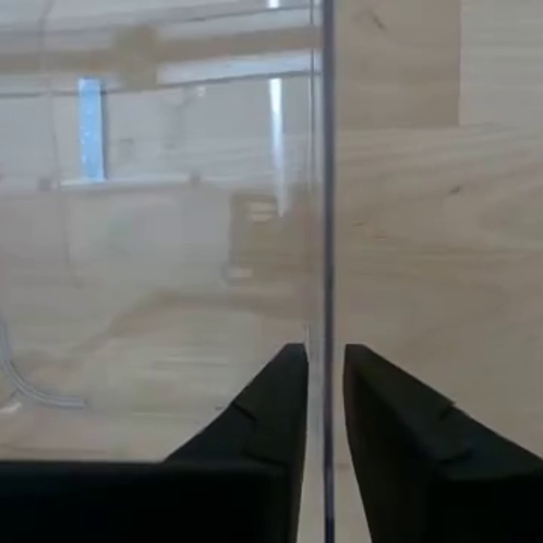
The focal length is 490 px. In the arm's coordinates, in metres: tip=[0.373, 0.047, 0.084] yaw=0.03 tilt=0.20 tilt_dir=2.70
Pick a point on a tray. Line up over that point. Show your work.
Tray: at (326, 227)
Going straight down, the gripper lands at: (345, 261)
Offset right in the image ≈ -0.008 m
Offset up in the image ≈ 0.014 m
Image right, in the arm's axes = (cos(yaw), sin(yaw)) = (cos(0.03), sin(0.03)) = (1.000, 0.030)
Image up, in the arm's axes = (-sin(yaw), cos(yaw)) = (-0.030, 1.000)
Move = offset right * image right + offset up * image up = -0.008 * (1.000, 0.030) + 0.014 * (-0.030, 1.000) = (-0.008, 0.014) m
Target = tip + move = (0.373, 0.047) + (-0.008, 0.014) = (0.365, 0.061) m
Distance to move = sqrt((-0.008)^2 + 0.014^2) = 0.016 m
Lined up already (within 0.02 m)? 0.016 < 0.02, so yes
